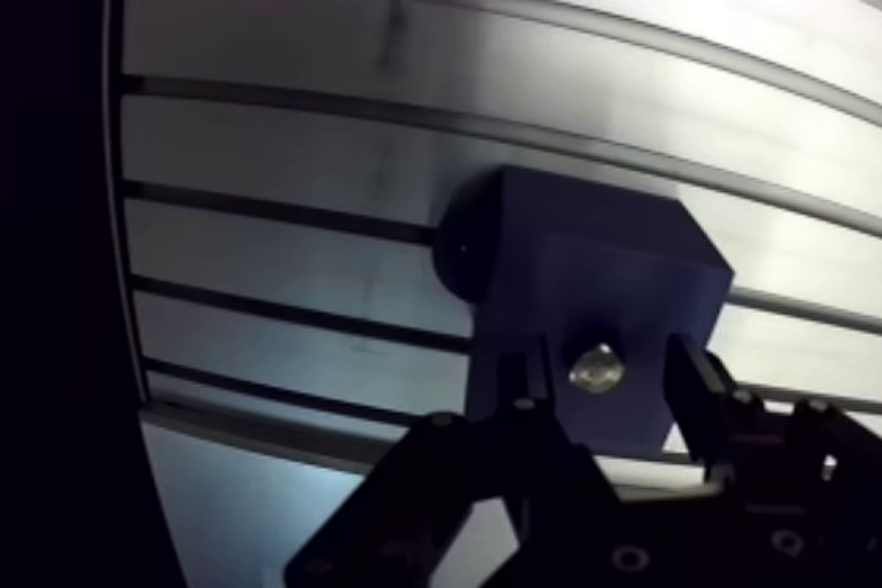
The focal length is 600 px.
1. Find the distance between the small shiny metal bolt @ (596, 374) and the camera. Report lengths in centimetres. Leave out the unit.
18.2
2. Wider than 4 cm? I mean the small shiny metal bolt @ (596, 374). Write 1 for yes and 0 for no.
0
